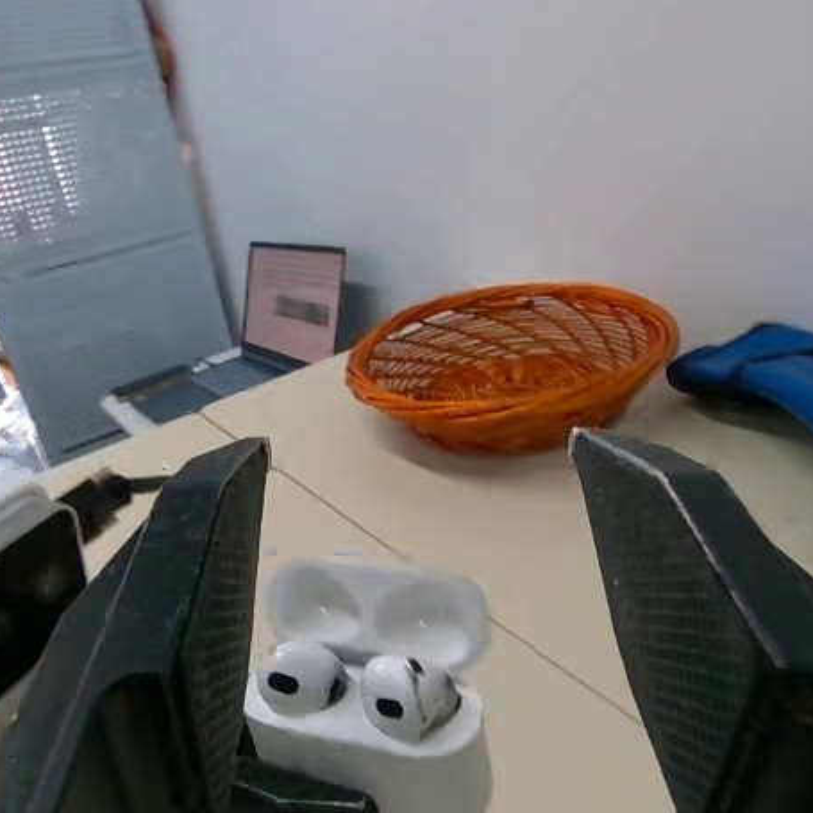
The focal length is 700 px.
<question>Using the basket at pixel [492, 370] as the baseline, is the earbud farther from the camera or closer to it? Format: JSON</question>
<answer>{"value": "closer"}</answer>
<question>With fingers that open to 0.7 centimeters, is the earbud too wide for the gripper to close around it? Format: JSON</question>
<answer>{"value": true}</answer>
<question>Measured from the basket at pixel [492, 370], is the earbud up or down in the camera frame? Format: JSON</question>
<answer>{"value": "down"}</answer>
